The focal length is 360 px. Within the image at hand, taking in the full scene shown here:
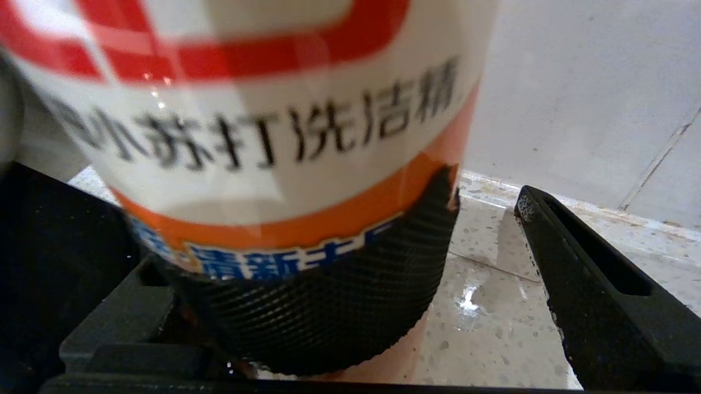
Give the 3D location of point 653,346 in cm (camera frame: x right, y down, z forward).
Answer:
(6.3, 3.0, 7.4)

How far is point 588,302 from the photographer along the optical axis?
0.093 metres

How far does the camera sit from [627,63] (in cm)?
13.3

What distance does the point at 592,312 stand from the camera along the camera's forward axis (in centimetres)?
9.1

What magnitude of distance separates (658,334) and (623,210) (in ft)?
0.320

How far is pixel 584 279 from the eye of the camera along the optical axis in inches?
3.77

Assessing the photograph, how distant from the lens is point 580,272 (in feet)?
0.320

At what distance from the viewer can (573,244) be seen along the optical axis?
104 mm

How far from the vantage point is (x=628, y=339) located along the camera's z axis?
0.259ft

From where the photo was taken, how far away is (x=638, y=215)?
153mm

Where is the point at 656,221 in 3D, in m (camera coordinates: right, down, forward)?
(0.130, 0.008, 0.150)
